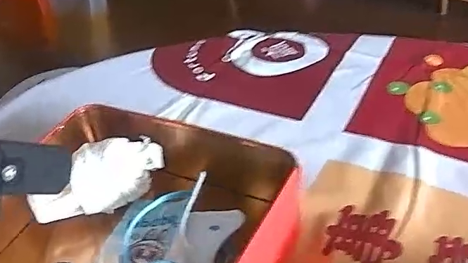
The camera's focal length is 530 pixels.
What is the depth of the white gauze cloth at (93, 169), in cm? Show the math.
Real size: about 5.1 cm
Edges: (88, 143), (103, 213)
Size in the image = sqrt((103 - 88)^2 + (213 - 143)^2) = 72 px
Depth = focal length * real size / size in the image = 530 * 5.1 / 72 = 37.5 cm
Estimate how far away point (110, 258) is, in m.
0.345
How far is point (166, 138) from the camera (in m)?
0.392
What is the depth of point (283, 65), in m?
0.550
